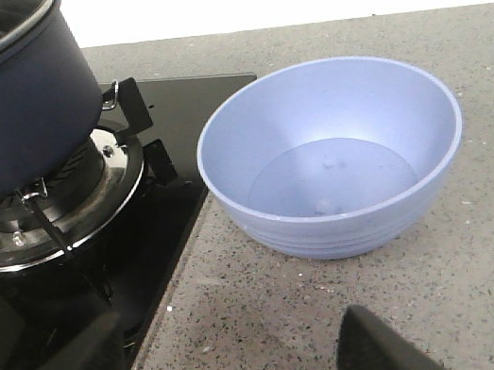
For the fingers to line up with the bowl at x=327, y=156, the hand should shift 7 cm right.
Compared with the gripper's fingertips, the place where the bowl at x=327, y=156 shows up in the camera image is higher.
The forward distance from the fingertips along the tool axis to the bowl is 23 cm.
